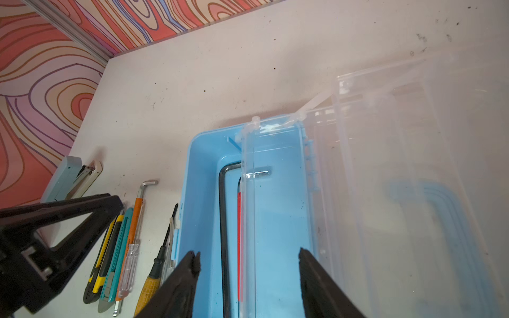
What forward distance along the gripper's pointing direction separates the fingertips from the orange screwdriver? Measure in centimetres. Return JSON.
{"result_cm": 10}
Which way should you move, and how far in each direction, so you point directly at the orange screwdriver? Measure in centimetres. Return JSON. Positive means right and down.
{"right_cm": -14, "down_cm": 19}
